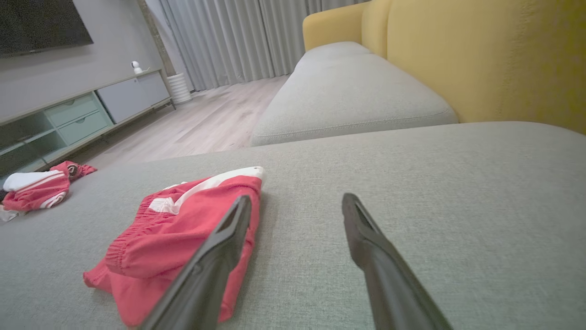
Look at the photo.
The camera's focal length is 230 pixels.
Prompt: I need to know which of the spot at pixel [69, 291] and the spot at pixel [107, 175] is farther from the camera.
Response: the spot at pixel [107, 175]

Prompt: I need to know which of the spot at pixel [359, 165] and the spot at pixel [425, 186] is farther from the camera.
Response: the spot at pixel [359, 165]

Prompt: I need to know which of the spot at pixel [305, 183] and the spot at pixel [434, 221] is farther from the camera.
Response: the spot at pixel [305, 183]

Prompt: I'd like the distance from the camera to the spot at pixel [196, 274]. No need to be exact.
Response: 66 millimetres

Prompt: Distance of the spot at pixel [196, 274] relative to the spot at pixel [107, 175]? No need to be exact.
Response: 562 millimetres

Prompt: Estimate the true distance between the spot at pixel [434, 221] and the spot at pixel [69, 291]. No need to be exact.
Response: 383 millimetres

